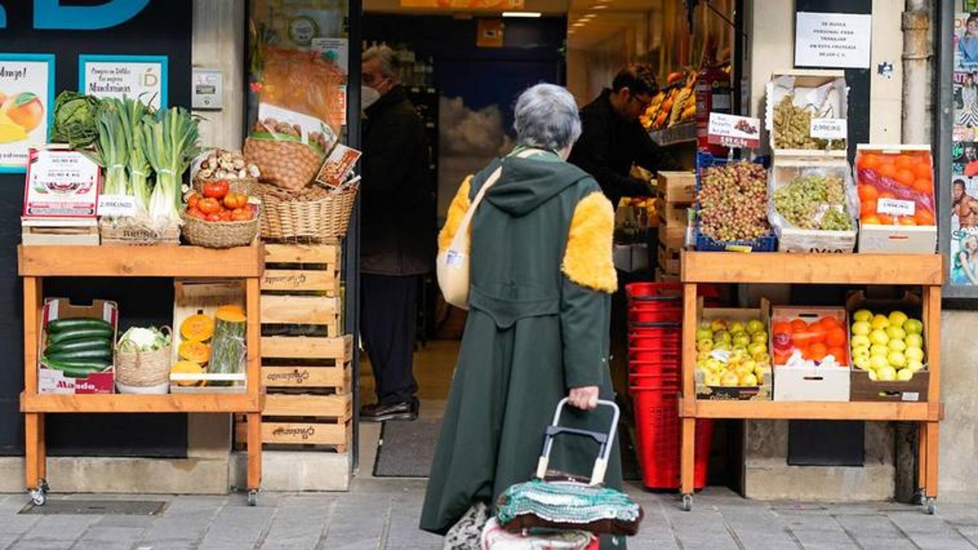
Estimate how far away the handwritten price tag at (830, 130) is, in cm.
773.4
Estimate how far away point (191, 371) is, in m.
7.62
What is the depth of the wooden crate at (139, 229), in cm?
745.7
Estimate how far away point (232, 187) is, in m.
7.64
